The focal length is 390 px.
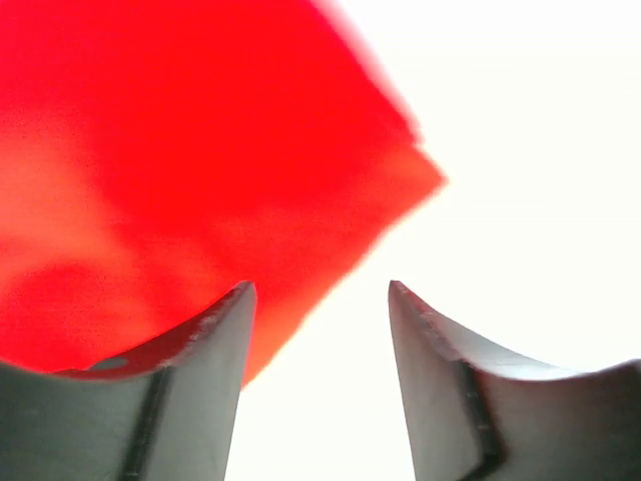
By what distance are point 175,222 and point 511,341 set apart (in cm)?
28.8

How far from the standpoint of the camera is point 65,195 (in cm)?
18.5

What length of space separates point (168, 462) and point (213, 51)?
165mm

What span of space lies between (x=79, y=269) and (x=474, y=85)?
247mm

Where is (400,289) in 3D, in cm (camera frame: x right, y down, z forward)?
(2.6, 1.6, 13.5)

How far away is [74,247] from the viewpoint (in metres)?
0.197

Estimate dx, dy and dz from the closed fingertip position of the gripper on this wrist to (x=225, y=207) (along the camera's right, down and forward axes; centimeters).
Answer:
(-4.9, -3.6, 5.5)

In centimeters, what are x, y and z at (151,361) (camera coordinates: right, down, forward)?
(-3.3, 2.3, 7.5)

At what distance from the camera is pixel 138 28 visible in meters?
0.164

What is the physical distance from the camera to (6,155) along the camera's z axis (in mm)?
172

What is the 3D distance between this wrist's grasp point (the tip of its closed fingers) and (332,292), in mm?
116

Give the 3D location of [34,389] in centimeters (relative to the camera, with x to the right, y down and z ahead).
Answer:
(-3.1, 1.6, 4.2)

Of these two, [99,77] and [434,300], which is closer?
[99,77]

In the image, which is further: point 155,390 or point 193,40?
point 193,40

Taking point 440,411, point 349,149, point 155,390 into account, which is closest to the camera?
point 155,390

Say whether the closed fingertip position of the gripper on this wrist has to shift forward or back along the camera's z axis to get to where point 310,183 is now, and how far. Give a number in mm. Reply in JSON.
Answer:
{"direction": "forward", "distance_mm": 63}

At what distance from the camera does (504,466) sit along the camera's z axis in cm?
6.1

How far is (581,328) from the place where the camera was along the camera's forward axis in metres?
0.346

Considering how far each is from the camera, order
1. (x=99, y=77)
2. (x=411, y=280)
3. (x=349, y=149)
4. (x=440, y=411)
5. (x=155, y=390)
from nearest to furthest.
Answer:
1. (x=155, y=390)
2. (x=440, y=411)
3. (x=99, y=77)
4. (x=349, y=149)
5. (x=411, y=280)

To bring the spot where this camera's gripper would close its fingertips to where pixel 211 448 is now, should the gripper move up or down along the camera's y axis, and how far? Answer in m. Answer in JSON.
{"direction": "down", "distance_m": 0.032}

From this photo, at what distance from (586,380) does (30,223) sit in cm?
22.5

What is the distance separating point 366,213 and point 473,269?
0.377ft

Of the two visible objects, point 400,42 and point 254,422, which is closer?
point 400,42

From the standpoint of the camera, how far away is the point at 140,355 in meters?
0.080

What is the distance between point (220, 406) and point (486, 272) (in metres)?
0.252

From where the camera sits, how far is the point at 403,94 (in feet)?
0.740

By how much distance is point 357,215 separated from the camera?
0.754 feet
